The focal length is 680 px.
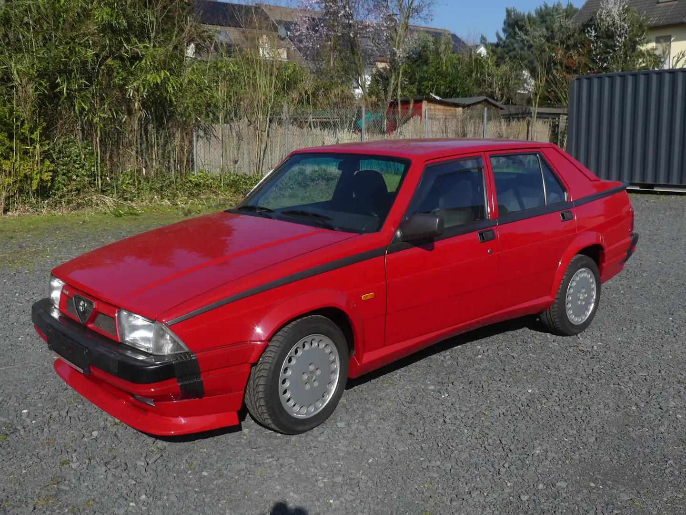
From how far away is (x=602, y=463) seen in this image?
3.59 meters

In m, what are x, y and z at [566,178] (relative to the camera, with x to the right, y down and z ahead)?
(1.80, -0.64, 5.49)

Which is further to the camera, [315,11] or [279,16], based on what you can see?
[279,16]

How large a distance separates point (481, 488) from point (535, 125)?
17.7 meters

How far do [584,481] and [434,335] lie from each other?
140 cm

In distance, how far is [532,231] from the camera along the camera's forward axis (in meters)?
5.00

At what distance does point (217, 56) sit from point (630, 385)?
1226 cm

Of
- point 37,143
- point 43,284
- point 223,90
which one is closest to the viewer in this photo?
point 43,284

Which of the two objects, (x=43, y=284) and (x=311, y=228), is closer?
(x=311, y=228)

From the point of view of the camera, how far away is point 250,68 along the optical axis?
14055 mm

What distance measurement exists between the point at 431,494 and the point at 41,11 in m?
10.8

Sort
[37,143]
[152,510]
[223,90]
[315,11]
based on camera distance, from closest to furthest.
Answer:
[152,510] → [37,143] → [223,90] → [315,11]

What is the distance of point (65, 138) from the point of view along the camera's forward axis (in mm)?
11766

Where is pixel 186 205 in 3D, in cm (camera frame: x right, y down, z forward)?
(-294, -98, 1283)

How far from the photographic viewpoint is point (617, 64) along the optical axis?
31.5 metres

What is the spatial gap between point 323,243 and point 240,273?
1.91 feet

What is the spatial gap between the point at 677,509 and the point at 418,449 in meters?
1.27

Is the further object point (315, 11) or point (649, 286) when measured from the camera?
point (315, 11)

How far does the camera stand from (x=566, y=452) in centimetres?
370

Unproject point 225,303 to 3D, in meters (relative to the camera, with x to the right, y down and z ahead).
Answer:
(-0.59, 0.23, 3.45)

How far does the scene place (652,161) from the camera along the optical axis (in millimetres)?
14742

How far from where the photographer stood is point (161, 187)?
1302 cm

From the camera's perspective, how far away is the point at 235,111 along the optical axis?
14.1 meters
